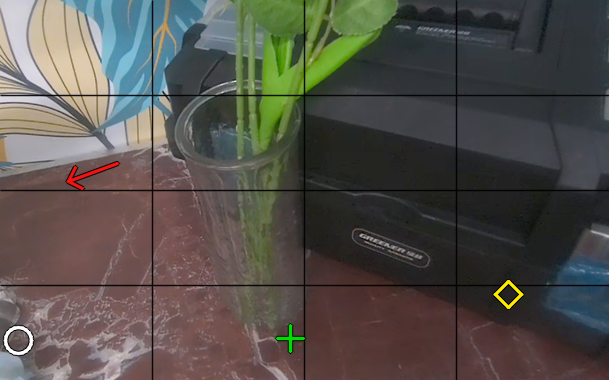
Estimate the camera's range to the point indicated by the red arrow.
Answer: approx. 20.4 inches
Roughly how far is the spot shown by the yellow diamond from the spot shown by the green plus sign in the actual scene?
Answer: approx. 6.6 inches
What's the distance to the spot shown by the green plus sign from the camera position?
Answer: approx. 15.6 inches
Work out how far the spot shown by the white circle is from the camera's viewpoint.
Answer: approx. 15.1 inches
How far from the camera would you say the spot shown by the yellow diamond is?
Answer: approx. 14.5 inches
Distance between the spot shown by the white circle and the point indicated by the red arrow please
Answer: approx. 8.0 inches
